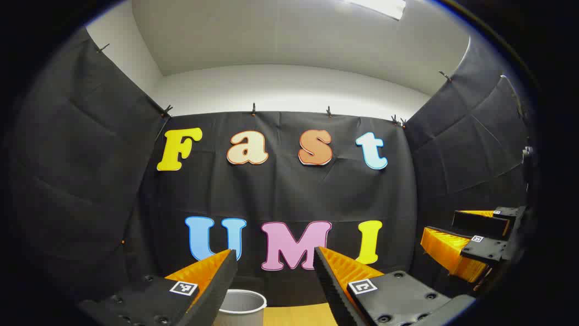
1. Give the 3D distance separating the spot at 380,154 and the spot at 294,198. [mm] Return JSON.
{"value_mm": 702}
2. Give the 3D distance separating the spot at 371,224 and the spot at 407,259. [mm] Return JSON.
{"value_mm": 421}
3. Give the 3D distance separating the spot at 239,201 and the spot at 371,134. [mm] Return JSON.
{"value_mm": 1049}
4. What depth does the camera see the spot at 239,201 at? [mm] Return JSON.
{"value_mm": 886}
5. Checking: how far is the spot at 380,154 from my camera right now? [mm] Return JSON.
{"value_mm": 1109}
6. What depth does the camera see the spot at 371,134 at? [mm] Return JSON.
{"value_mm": 1199}
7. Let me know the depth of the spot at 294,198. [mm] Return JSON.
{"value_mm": 918}
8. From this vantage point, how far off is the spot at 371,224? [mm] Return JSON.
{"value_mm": 867}
